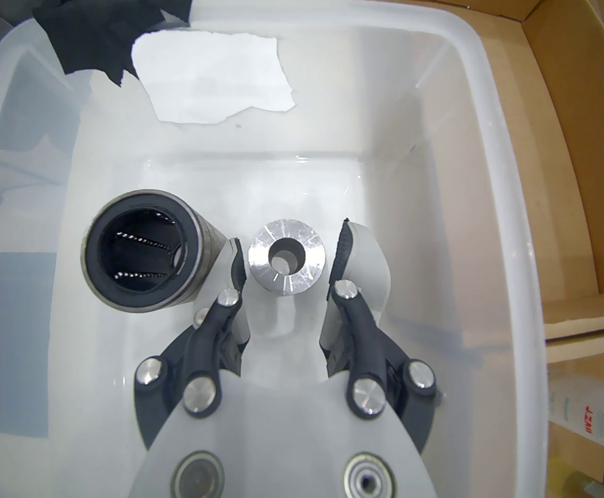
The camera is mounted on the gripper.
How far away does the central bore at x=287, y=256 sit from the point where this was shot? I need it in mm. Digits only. 123
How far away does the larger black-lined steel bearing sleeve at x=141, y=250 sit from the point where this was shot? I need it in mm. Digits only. 108
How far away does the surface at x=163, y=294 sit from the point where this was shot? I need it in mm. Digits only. 89
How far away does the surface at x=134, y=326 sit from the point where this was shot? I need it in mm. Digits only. 149
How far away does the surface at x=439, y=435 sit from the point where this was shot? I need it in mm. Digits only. 96
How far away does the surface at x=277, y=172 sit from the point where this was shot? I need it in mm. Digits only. 173
